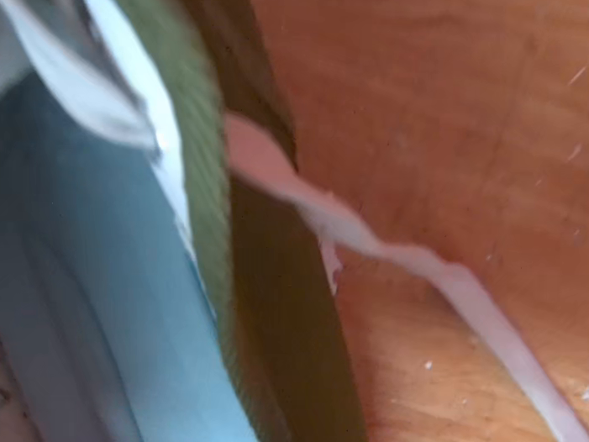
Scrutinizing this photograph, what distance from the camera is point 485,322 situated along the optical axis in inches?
6.67

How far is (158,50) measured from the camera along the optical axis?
81 mm

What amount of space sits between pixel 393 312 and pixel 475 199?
3.8 cm

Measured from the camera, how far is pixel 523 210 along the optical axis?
0.556 feet

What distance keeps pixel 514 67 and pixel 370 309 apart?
0.246 ft

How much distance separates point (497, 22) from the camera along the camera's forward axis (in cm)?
16.9

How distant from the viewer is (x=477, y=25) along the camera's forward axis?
0.552 feet

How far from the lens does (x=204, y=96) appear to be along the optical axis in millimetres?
81

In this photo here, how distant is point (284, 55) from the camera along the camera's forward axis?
0.541 ft

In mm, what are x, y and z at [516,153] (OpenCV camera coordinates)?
(63, -17, 169)

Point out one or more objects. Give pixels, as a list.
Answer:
- pale blue-grey insole (149, 357)

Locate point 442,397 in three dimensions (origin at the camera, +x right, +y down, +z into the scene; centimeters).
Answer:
(4.5, 5.1, 16.9)

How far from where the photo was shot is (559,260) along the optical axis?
170 millimetres
